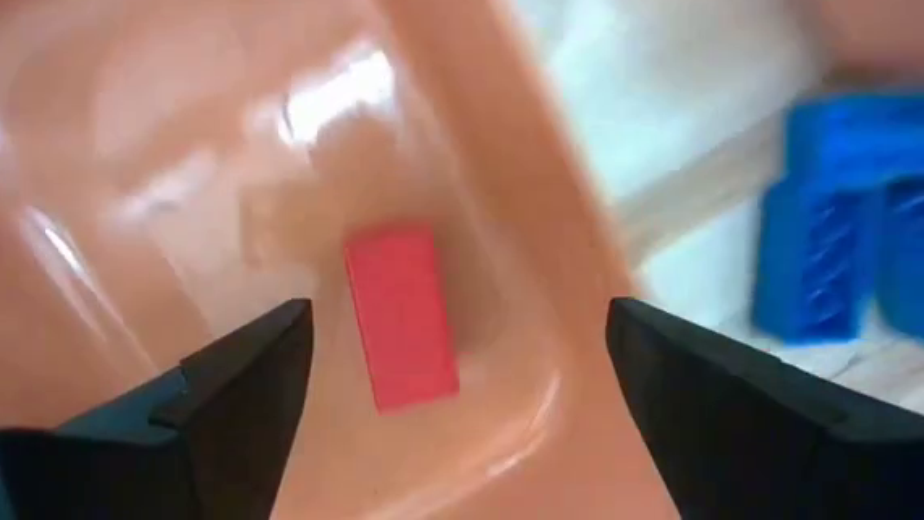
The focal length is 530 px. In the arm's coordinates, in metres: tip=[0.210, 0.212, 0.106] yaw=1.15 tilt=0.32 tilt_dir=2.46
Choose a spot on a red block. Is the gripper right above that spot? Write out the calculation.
Red block: at (400, 318)
Spot straight below the gripper: (425, 282)
Gap right in the picture ~ -0.009 m
Gap up in the picture ~ -0.013 m
Picture right, in the arm's axes = (cos(yaw), sin(yaw)) = (cos(1.15), sin(1.15)) = (0.408, 0.913)
Picture up, in the arm's axes = (-sin(yaw), cos(yaw)) = (-0.913, 0.408)
Move = gap right * picture right + gap up * picture up = -0.009 * (0.408, 0.913) + (-0.013) * (-0.913, 0.408) = (0.008, -0.014) m
Goal = tip + move = (0.210, 0.212) + (0.008, -0.014) = (0.218, 0.198) m
Length of the move = sqrt(0.008**2 + (-0.014)**2) = 0.016 m
Lined up (within 0.02 m)? 0.016 < 0.02, so yes
